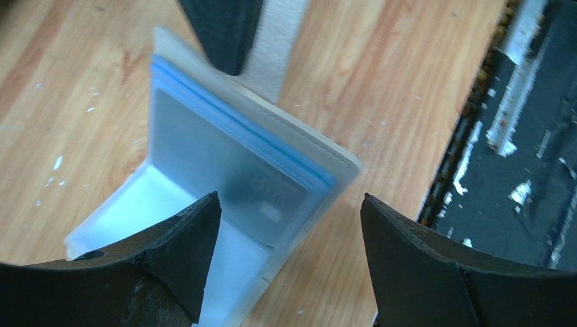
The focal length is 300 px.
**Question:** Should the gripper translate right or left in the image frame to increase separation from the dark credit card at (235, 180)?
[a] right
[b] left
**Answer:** a

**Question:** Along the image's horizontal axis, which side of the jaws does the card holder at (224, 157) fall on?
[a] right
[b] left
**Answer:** b

